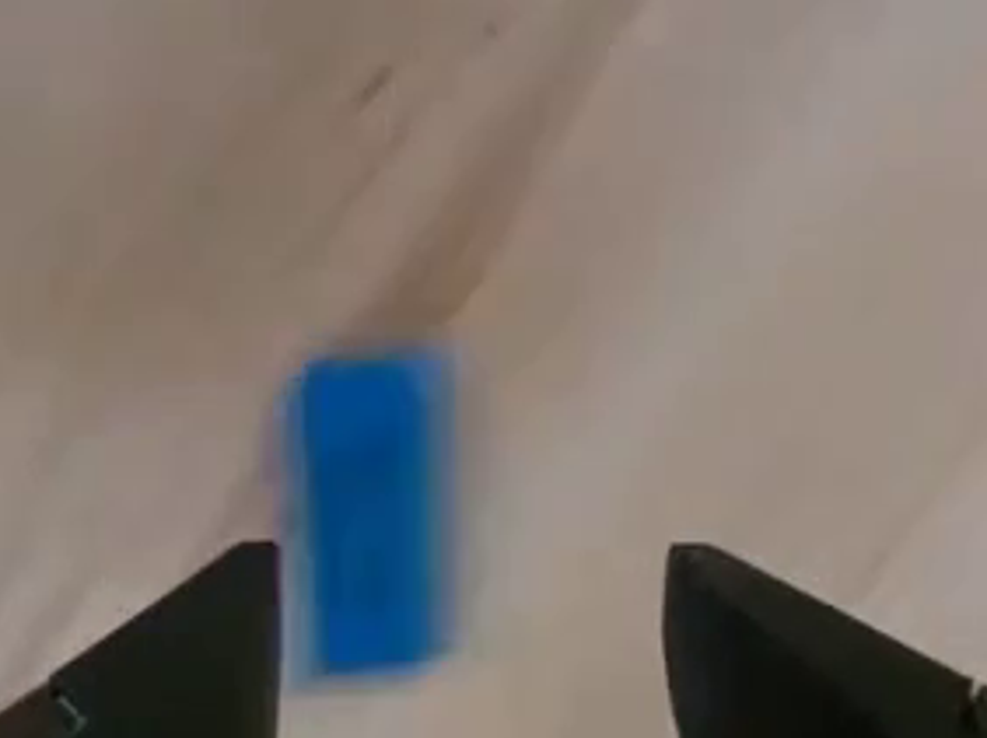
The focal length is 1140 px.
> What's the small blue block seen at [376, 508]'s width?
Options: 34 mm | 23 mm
23 mm
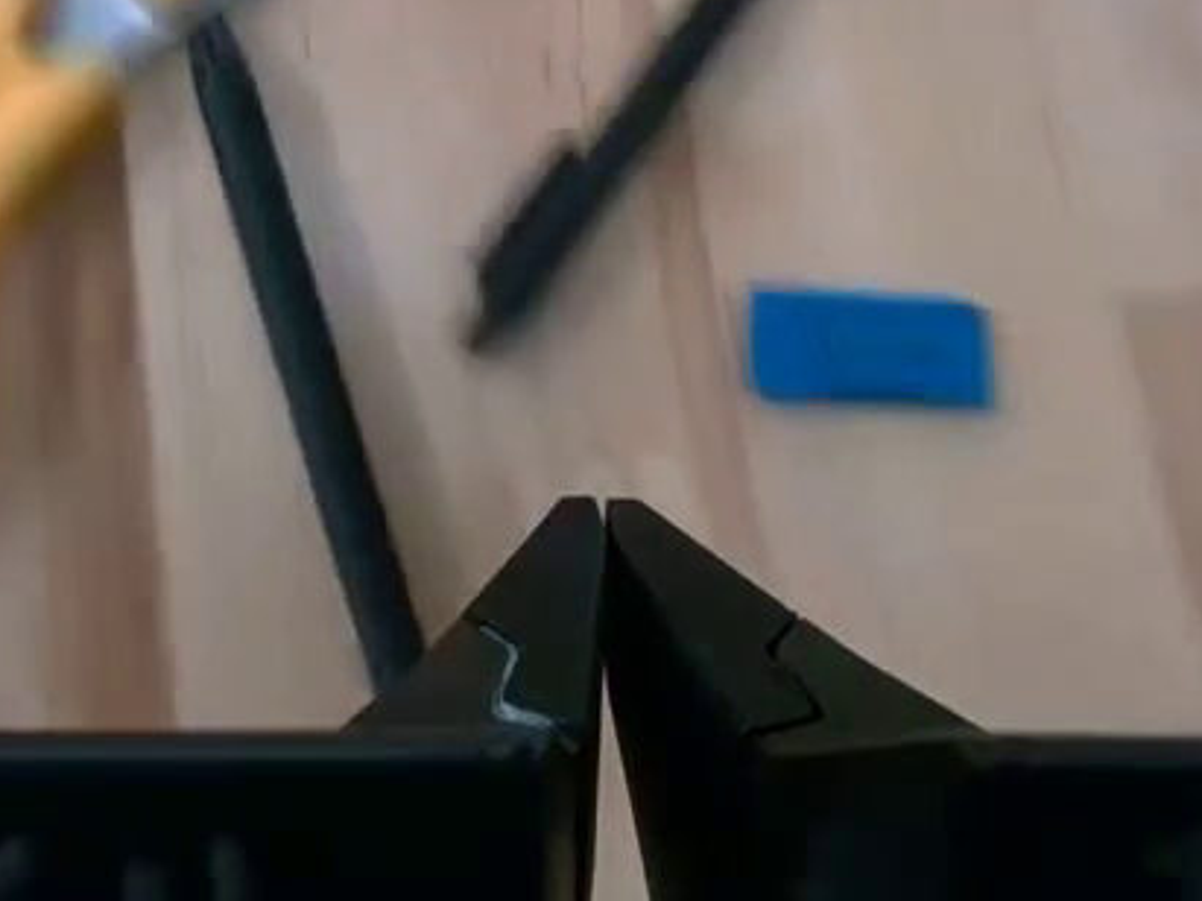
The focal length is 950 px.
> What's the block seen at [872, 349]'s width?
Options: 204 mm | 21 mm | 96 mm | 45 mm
21 mm
